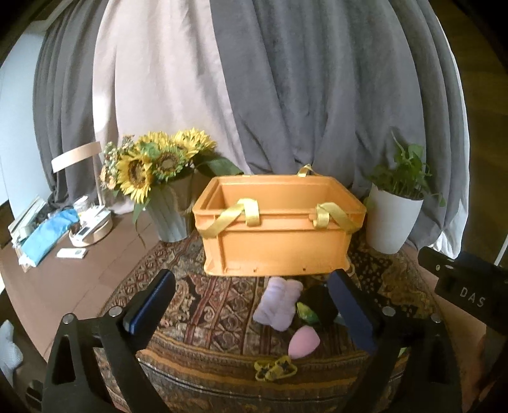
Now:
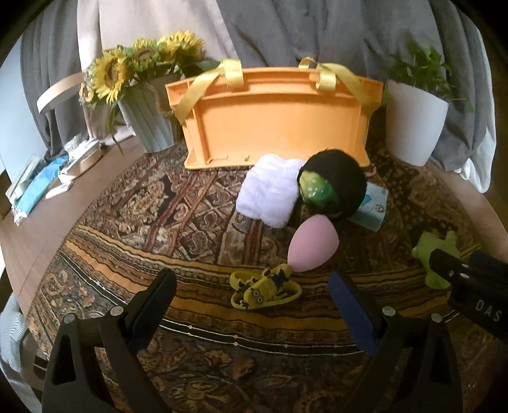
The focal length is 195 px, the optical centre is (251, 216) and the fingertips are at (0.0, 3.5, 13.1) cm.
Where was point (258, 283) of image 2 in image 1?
[273, 369]
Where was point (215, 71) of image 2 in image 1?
[235, 203]
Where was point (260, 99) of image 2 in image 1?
[270, 231]
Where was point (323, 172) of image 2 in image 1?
[312, 306]
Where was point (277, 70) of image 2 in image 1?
[286, 212]
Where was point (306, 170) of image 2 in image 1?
[301, 302]
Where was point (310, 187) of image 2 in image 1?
[303, 313]
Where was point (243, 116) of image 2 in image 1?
[255, 241]
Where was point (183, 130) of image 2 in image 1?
[204, 240]
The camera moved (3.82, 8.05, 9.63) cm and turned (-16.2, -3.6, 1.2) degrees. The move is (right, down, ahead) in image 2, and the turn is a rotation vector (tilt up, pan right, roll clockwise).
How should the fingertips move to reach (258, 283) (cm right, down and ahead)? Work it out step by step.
Match in image 1: (273, 369)
Lens distortion: too large to triangulate
Estimated depth ≈ 12.9 cm
Right of the camera ≈ 0.5 cm
Down from the camera ≈ 4.7 cm
Offset = (right, down, depth) - fingertips = (0.5, 4.7, 12.9) - (0.0, 3.5, 13.1) = (0.5, 1.2, -0.2) cm
Between the fingers? maybe
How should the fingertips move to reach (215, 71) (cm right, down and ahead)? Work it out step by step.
Match in image 1: (235, 203)
Lens distortion: too large to triangulate
Estimated depth ≈ 18.0 cm
Right of the camera ≈ -4.3 cm
Down from the camera ≈ -17.0 cm
Offset = (right, down, depth) - fingertips = (-4.3, -17.0, 18.0) - (0.0, 3.5, 13.1) = (-4.3, -20.5, 4.9) cm
Between the fingers? no
